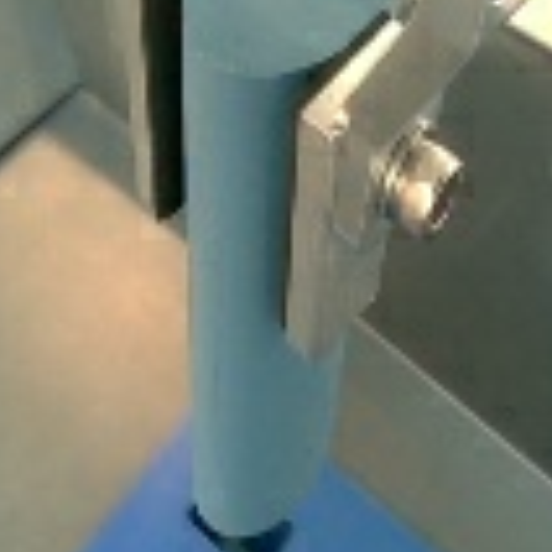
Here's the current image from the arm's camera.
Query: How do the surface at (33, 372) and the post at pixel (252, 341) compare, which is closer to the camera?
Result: post at pixel (252, 341)
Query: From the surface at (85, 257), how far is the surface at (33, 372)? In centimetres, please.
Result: 7.2
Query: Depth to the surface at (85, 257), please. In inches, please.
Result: 20.1
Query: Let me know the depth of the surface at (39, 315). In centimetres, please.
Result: 48.3
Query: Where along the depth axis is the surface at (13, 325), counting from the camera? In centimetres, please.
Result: 47.8
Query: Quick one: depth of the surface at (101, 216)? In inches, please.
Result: 20.8
